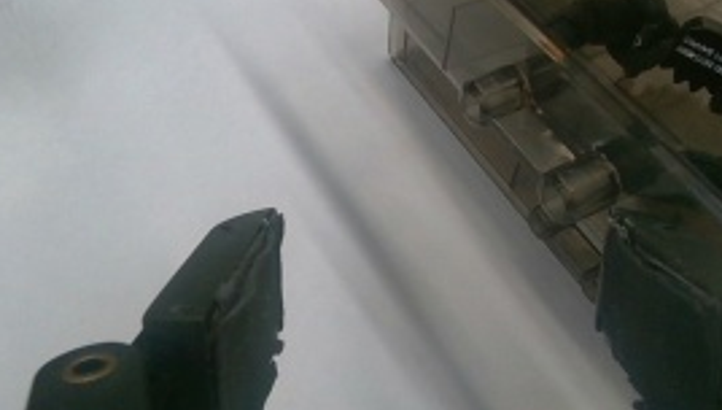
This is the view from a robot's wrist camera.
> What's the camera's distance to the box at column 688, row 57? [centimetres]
19.5 centimetres
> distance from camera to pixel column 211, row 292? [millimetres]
77 millimetres
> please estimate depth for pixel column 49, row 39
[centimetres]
25.9 centimetres
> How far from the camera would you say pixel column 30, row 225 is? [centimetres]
20.5 centimetres
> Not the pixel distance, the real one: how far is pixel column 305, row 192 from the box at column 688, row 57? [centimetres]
14.0 centimetres
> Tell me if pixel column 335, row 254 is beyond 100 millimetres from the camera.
yes
